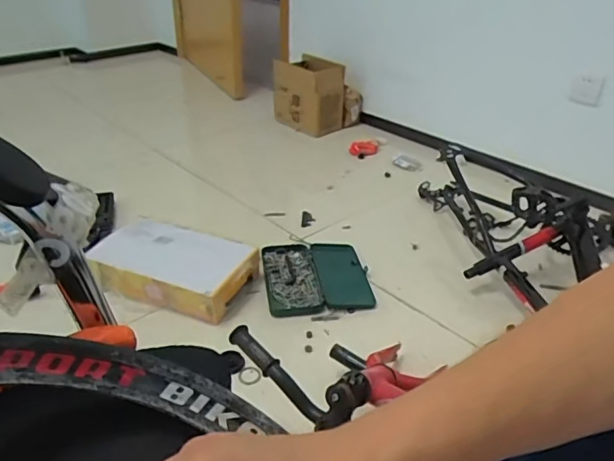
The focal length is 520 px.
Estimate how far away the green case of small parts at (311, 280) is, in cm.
125.2
